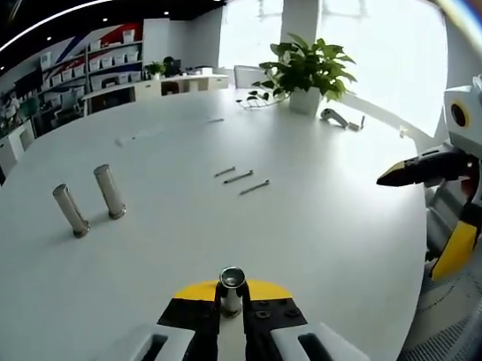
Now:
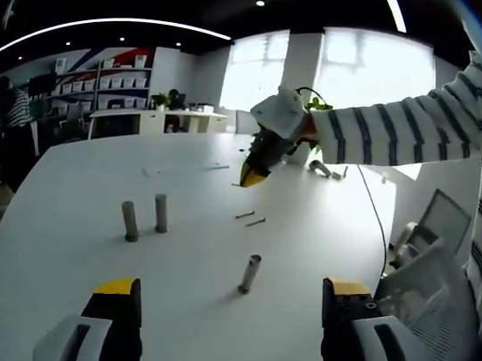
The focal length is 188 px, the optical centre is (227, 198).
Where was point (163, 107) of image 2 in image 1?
[158, 75]
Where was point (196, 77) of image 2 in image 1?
[190, 41]
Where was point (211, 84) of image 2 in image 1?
[207, 46]
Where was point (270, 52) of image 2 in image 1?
[265, 8]
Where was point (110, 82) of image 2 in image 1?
[101, 63]
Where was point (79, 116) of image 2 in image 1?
[73, 102]
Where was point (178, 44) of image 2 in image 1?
[166, 13]
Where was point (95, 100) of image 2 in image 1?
[87, 83]
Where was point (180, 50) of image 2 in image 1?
[170, 19]
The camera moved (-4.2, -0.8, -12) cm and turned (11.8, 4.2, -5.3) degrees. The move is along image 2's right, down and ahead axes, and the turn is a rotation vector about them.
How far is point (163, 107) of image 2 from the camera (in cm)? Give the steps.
In image 1: (158, 75)
Lens distortion: too large to triangulate
Depth ≈ 297.8 cm
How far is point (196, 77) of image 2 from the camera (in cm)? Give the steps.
In image 1: (190, 41)
Lens distortion: too large to triangulate
Depth ≈ 468.8 cm
